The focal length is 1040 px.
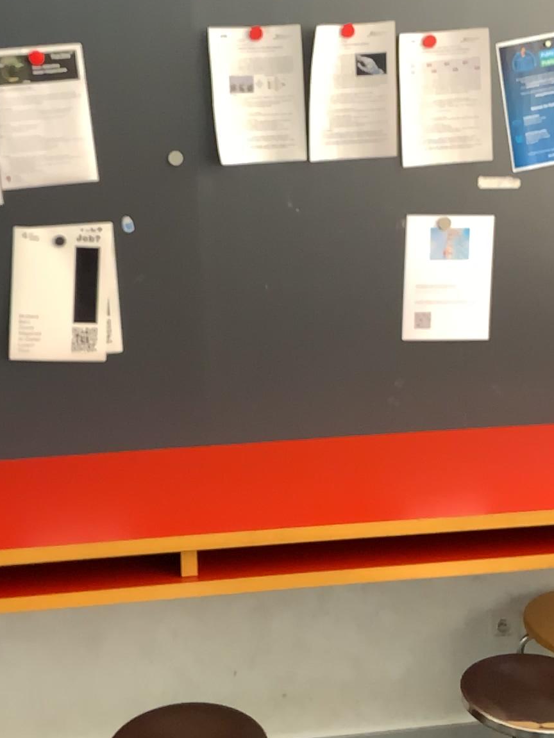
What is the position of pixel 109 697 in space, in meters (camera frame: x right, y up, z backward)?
(-0.41, -0.81, -2.64)

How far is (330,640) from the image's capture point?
8.79 feet

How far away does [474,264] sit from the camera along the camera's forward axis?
244cm

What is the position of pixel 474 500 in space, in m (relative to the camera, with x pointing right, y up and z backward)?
(0.40, -0.26, -2.12)

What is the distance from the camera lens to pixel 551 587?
8.92ft

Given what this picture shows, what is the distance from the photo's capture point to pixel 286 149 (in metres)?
2.31

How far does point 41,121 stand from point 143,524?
2.95 feet

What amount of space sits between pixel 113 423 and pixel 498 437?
89cm

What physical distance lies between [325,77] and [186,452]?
35.4 inches

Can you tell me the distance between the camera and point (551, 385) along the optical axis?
8.27ft

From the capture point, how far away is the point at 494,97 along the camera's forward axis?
2.34 meters

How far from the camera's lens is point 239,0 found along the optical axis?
223cm

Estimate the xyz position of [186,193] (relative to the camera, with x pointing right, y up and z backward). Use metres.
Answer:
(-0.20, 0.39, -2.30)

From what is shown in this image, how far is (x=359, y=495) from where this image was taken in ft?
7.09

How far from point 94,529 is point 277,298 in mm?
697

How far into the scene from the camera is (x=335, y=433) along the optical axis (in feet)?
8.08

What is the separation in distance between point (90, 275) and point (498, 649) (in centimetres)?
141
